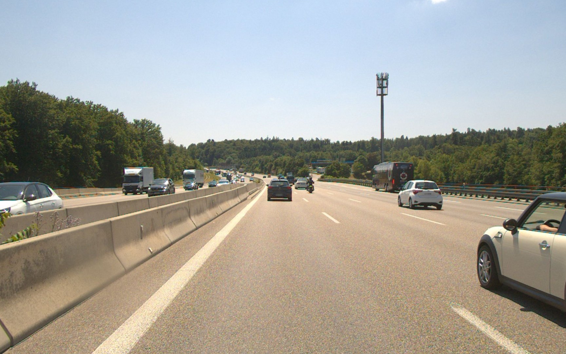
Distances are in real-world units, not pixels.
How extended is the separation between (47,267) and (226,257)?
4500 mm

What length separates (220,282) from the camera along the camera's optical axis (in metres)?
7.70

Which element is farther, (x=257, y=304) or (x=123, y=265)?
(x=123, y=265)

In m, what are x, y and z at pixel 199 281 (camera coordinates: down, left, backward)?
(1.46, 1.23, -7.78)

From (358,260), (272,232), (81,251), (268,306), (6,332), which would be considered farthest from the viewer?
(272,232)

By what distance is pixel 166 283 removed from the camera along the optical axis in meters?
7.56

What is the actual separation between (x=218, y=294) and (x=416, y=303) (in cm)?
253

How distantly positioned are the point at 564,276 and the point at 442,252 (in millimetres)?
5601

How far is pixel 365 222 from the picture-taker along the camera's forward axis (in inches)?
730

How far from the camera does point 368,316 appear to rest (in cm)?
590

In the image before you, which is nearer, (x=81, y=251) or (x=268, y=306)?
(x=268, y=306)

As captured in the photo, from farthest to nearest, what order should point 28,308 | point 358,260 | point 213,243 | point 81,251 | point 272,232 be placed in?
point 272,232 > point 213,243 > point 358,260 > point 81,251 > point 28,308

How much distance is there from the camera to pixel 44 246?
581 cm

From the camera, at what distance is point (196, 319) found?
5714mm

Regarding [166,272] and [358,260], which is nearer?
[166,272]

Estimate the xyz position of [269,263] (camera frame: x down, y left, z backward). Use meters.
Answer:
(1.47, 0.24, -9.46)

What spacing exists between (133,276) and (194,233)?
6.05 meters

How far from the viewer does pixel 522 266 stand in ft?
21.5

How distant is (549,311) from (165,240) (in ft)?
24.8

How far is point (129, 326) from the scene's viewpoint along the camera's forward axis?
17.7 feet

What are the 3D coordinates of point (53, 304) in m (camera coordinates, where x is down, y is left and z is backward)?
(1.28, 2.41, -5.58)

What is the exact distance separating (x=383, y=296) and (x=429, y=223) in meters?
12.3

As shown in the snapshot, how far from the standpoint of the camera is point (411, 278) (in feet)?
26.8
